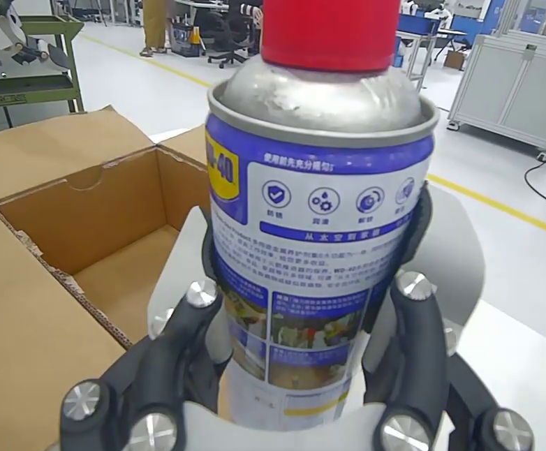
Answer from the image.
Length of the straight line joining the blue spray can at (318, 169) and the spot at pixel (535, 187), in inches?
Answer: 115.8 inches
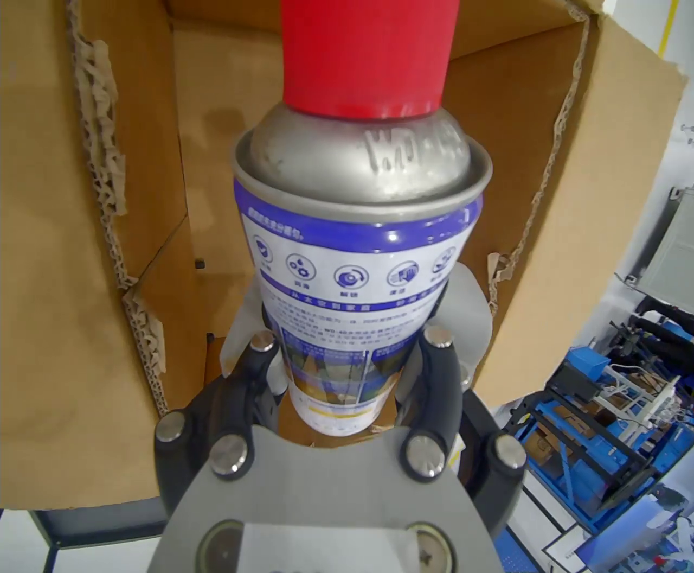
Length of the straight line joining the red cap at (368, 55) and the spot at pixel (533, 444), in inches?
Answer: 137.6 inches
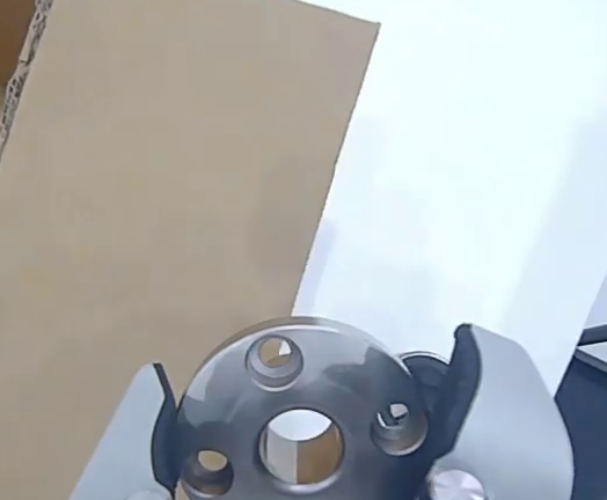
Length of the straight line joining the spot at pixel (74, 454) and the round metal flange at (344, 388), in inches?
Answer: 5.2 inches
